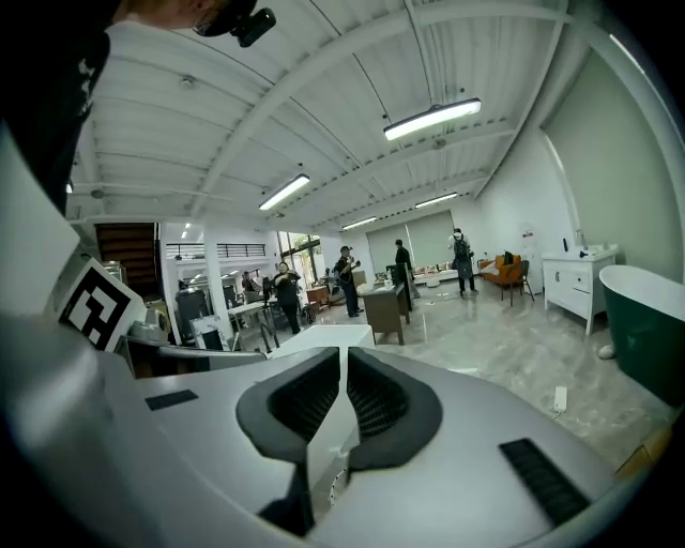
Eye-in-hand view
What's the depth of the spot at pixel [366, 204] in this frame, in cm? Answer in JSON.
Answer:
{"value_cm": 456.9}
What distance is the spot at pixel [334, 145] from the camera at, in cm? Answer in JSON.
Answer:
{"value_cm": 200.3}
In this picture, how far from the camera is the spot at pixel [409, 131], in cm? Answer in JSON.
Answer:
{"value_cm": 146.6}
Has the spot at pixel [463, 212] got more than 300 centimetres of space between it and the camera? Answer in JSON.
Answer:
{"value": true}
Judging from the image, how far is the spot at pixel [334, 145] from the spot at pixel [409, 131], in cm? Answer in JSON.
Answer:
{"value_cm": 105.7}
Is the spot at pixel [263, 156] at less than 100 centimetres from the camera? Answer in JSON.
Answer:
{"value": false}
